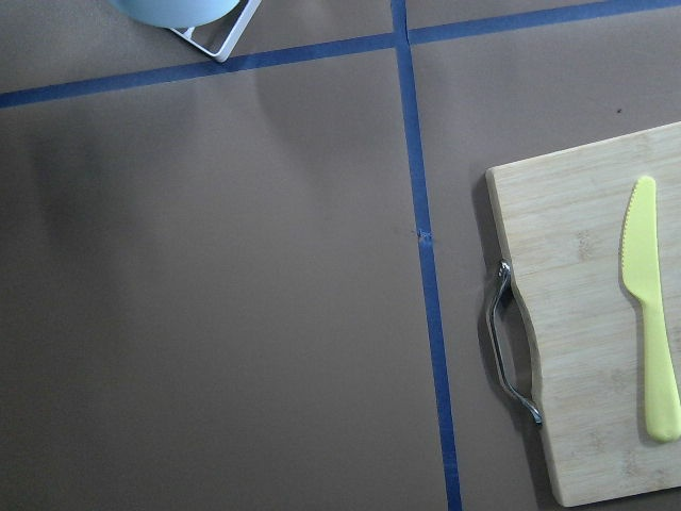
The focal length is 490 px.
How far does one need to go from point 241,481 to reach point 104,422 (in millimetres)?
107

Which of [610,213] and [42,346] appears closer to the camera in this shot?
[610,213]

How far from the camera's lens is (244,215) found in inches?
13.49

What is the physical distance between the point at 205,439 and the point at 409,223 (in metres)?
0.21

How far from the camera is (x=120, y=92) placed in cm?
34.0

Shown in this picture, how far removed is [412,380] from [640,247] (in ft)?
0.56

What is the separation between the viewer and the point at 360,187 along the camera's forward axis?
338 millimetres

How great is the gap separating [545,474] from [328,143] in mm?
275

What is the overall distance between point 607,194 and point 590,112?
0.06 meters

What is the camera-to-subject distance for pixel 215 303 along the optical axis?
0.35 meters

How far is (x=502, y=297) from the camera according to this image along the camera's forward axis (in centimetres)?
33.8

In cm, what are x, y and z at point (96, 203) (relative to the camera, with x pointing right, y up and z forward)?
(-17.1, 3.8, 34.6)

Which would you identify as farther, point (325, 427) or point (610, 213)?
point (325, 427)

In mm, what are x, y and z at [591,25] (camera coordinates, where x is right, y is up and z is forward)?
(164, 153, 322)

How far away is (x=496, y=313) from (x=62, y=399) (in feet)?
1.03

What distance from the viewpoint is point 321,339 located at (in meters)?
0.35

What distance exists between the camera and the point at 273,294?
34.6 centimetres

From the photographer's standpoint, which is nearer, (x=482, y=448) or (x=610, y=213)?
(x=610, y=213)

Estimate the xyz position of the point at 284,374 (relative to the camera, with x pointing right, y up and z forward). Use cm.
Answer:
(-4.0, -8.2, 34.9)

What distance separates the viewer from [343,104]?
334 millimetres

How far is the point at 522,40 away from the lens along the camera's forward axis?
32.5cm
